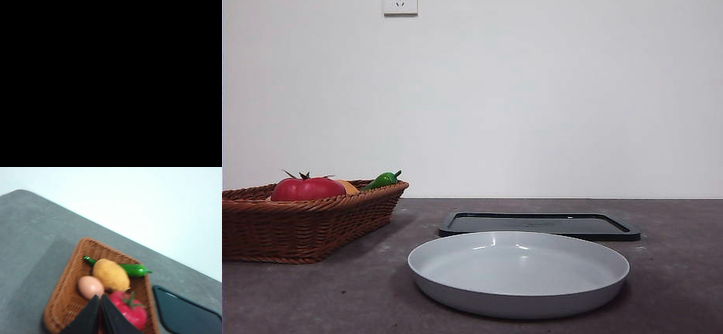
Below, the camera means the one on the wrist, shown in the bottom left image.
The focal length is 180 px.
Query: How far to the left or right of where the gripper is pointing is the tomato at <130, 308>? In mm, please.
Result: right 52
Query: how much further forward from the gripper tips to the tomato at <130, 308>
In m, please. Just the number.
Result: 0.151
